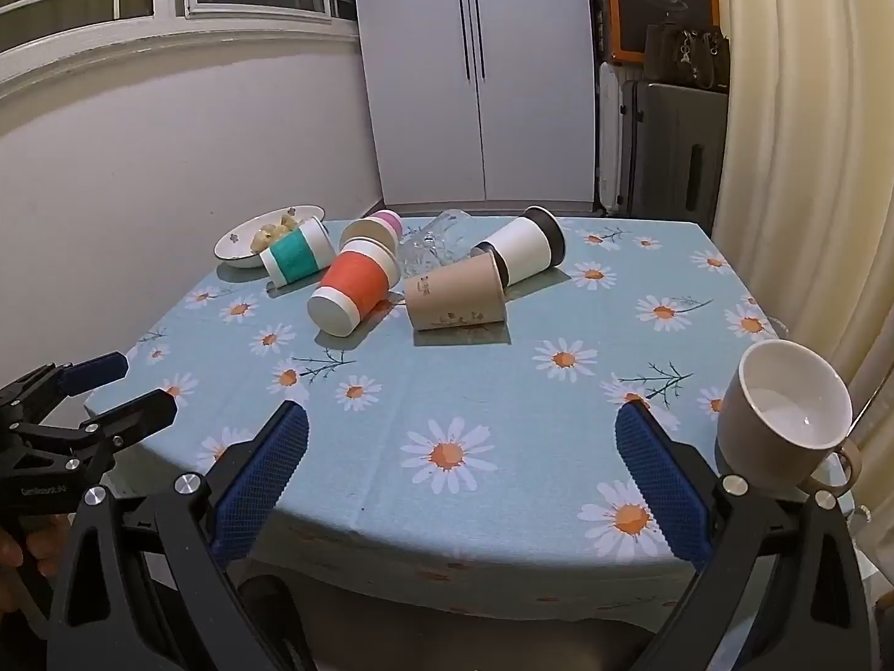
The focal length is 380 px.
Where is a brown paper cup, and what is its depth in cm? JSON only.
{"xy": [464, 293], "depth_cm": 33.6}
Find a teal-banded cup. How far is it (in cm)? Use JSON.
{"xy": [306, 251], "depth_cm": 45.9}
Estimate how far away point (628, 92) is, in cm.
105.8
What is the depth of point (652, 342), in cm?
32.1
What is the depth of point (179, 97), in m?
0.626
